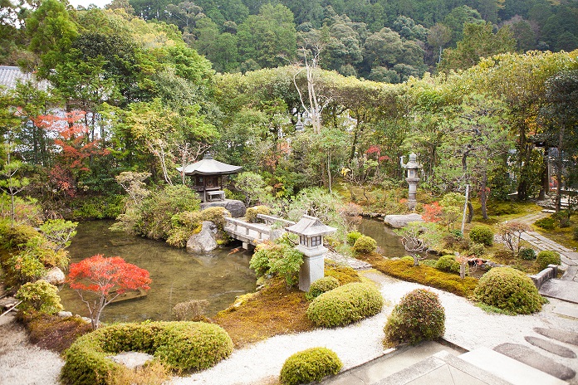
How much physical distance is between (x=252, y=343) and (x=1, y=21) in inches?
1188

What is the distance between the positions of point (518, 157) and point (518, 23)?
23561mm

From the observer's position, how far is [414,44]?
3781 centimetres

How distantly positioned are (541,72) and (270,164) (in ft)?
46.7

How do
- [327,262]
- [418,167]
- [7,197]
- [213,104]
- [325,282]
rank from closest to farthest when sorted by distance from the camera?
[325,282] → [327,262] → [7,197] → [418,167] → [213,104]

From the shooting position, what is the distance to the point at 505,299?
7637 mm

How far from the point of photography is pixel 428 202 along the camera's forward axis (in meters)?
19.5

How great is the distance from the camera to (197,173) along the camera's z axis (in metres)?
17.6

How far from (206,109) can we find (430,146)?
14.2 meters

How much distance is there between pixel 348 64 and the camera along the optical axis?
3653 centimetres

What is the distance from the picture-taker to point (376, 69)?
118 ft

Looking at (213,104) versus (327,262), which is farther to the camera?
(213,104)

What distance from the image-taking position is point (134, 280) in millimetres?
7914

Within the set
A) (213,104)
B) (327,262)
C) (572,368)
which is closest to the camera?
(572,368)

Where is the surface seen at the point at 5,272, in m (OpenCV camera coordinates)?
(-7.75, 2.19, 9.79)

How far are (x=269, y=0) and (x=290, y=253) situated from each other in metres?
42.2

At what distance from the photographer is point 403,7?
1663 inches

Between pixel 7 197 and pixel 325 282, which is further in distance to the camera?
pixel 7 197

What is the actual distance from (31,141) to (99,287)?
1732 centimetres

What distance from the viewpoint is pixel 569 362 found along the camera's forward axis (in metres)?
5.64

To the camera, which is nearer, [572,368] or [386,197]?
[572,368]

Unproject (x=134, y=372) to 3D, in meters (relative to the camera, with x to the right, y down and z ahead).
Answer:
(-2.38, 2.78, 5.53)

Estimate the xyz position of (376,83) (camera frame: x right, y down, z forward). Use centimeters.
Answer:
(598, -746, 2445)
